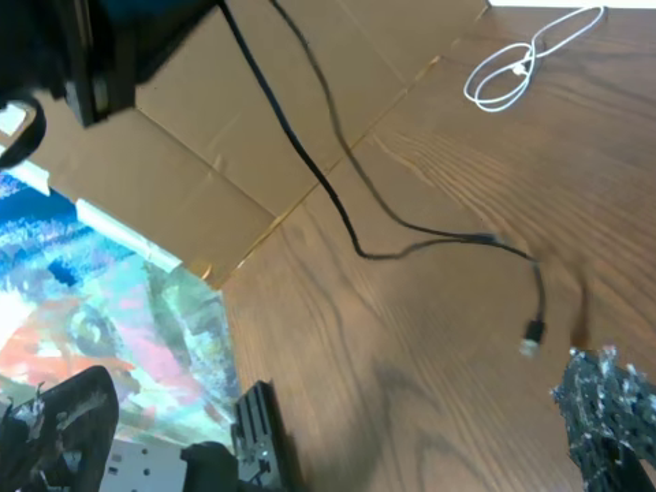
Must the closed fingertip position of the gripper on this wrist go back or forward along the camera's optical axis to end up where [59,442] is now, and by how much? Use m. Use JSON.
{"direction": "back", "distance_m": 0.018}

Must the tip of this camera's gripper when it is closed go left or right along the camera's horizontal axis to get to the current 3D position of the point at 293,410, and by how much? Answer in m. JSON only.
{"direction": "left", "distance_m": 0.047}

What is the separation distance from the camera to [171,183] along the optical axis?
84.6 centimetres

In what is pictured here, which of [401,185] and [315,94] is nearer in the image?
[401,185]

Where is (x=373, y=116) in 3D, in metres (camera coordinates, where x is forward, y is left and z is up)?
(0.906, -0.094, 0.264)

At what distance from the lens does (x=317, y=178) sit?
93.3 centimetres

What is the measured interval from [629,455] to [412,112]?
81.3 centimetres

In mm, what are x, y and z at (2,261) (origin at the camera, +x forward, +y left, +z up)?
(824, 614, -29)

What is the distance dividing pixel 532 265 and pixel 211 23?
630 millimetres

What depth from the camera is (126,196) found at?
32.79 inches

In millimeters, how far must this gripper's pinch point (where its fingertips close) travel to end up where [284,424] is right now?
558

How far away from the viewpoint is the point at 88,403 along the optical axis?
0.281ft

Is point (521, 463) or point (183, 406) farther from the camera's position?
point (183, 406)

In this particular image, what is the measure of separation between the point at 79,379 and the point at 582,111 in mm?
627

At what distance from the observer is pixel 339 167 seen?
2.999 feet

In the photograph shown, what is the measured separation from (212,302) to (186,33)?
0.84m

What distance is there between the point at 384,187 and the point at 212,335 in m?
0.56

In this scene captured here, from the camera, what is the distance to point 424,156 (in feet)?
2.40

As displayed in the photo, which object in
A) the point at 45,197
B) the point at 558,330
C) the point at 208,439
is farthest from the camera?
the point at 208,439

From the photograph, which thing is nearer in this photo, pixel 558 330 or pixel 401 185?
pixel 558 330

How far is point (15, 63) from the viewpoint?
0.16 m

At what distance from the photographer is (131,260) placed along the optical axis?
0.90 meters

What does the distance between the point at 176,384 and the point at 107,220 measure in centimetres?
45.9

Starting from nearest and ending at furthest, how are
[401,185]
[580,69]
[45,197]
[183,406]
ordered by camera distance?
1. [580,69]
2. [401,185]
3. [45,197]
4. [183,406]

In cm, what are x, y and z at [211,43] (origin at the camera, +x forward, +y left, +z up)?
(75.2, 20.0, 34.7)

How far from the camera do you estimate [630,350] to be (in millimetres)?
373

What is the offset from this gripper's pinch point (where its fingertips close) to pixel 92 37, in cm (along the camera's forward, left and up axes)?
(7.7, 9.2, 11.6)
